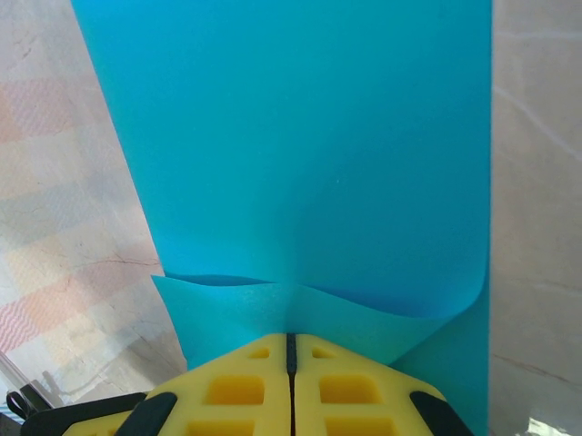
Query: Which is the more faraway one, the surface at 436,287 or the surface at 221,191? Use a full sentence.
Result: Between the surface at 436,287 and the surface at 221,191, the one lying at greater depth is the surface at 221,191.
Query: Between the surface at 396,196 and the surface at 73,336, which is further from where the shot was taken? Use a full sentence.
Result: From the camera's viewpoint, the farther of the surface at 73,336 and the surface at 396,196 is the surface at 73,336.
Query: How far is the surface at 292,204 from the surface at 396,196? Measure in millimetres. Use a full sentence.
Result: The distance from the surface at 292,204 to the surface at 396,196 is 24 mm.
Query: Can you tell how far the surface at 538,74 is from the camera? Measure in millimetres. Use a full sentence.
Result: From where the picture was taken, the surface at 538,74 is about 44 mm away.
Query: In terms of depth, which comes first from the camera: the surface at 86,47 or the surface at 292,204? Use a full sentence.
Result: Out of the surface at 86,47 and the surface at 292,204, closest to the camera is the surface at 292,204.
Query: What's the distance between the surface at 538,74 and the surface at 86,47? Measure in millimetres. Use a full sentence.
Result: The direct distance between the surface at 538,74 and the surface at 86,47 works out to 108 mm.
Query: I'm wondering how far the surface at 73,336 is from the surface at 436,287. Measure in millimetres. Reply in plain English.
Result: Straight-line distance, the surface at 436,287 to the surface at 73,336: 243 mm.
